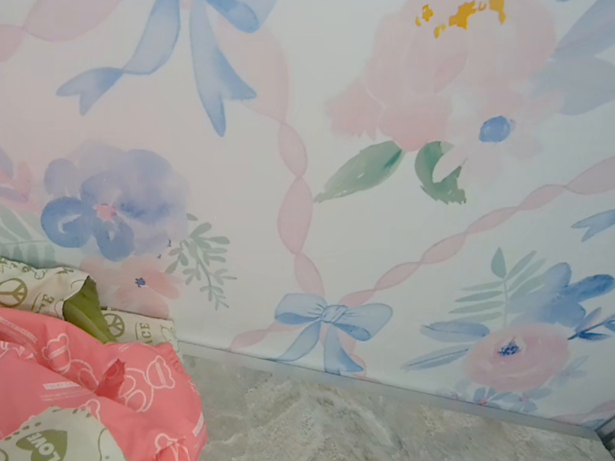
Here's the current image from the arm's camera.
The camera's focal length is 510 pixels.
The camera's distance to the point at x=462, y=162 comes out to 0.577 m.
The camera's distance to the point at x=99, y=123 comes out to 0.431 m.
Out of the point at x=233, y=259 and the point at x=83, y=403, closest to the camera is the point at x=83, y=403.
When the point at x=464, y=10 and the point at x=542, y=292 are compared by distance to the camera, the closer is the point at x=464, y=10.
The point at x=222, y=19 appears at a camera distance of 0.415 m.
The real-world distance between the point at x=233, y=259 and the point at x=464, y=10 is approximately 0.301 m.
